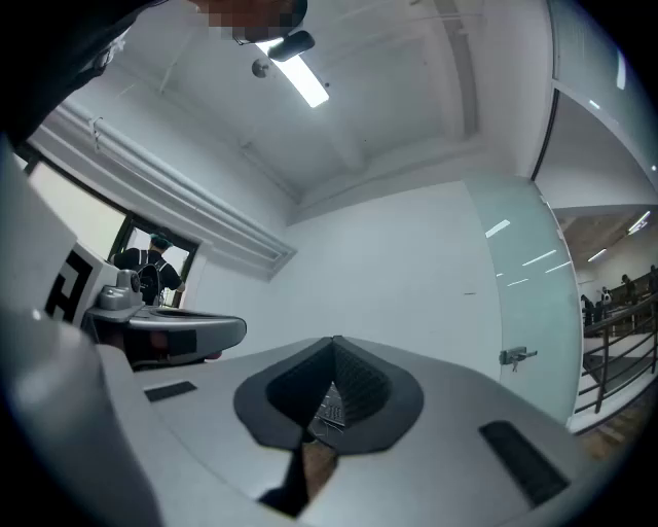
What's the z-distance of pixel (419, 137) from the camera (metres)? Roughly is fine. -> approx. 1.7 m
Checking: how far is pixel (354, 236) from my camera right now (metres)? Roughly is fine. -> approx. 1.7 m
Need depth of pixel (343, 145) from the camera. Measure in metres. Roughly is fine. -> approx. 1.8 m
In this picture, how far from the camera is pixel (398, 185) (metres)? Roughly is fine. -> approx. 1.8 m
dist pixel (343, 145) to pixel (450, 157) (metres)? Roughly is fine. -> approx. 1.4 m
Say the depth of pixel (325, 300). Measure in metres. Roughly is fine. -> approx. 1.6 m
